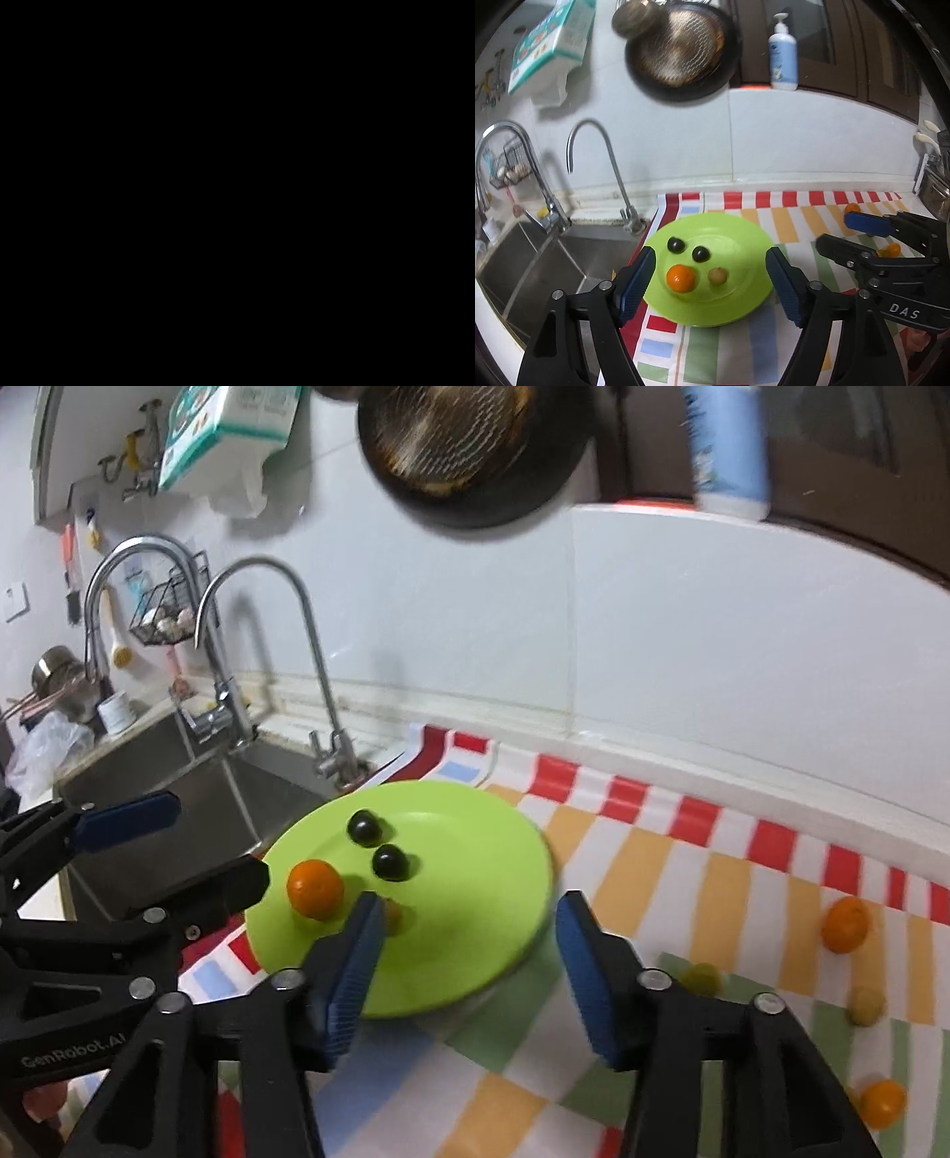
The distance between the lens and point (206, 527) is 52.8 centimetres.
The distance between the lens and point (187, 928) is 8.7 centimetres.
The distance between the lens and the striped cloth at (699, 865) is 27.9 centimetres.
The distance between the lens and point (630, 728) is 34.2 centimetres.
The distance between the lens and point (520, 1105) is 15.4 centimetres.
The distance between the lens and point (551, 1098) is 15.6 centimetres.
